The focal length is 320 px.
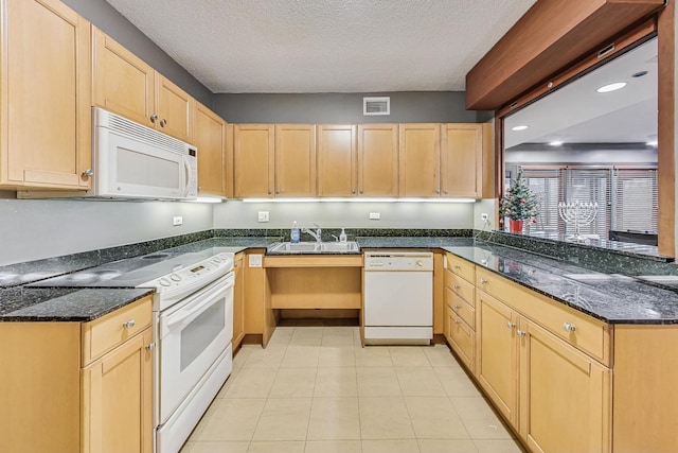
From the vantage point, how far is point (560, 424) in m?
1.33

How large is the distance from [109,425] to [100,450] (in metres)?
0.08

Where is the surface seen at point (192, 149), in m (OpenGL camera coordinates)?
(-1.11, 0.58, -2.41)

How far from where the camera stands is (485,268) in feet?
6.72

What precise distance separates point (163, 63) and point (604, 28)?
2.98 metres

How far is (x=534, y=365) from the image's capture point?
1513 millimetres

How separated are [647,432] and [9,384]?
2.19m

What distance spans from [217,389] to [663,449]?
7.30ft

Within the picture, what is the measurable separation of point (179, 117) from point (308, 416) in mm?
2219

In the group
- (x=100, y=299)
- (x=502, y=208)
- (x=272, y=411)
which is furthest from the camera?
(x=502, y=208)

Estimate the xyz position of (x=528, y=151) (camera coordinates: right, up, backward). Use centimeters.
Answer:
(197, 78, -333)

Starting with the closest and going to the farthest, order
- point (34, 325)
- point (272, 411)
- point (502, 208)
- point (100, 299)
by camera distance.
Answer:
1. point (34, 325)
2. point (100, 299)
3. point (272, 411)
4. point (502, 208)

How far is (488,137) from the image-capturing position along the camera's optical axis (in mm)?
3246

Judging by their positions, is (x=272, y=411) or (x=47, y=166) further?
(x=272, y=411)

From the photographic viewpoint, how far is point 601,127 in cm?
263

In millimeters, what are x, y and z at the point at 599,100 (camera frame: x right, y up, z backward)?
(1770, 858, -2180)

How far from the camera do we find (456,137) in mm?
3258

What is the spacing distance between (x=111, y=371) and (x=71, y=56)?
1361 mm

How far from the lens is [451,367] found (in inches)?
101

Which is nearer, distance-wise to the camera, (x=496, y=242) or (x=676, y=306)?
(x=676, y=306)

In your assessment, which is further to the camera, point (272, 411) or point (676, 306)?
point (272, 411)

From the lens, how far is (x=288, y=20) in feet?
7.10

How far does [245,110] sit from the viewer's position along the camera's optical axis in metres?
3.51
